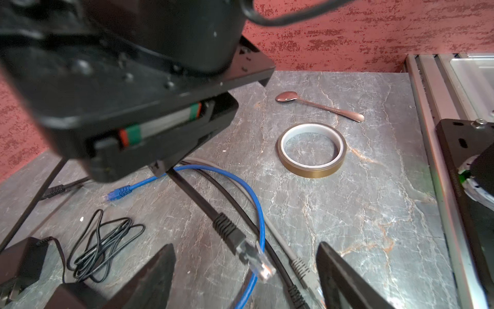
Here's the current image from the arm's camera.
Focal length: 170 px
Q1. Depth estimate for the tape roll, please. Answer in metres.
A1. 0.225 m

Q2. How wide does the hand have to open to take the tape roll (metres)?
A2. 0.091 m

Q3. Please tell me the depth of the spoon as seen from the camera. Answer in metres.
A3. 0.346 m

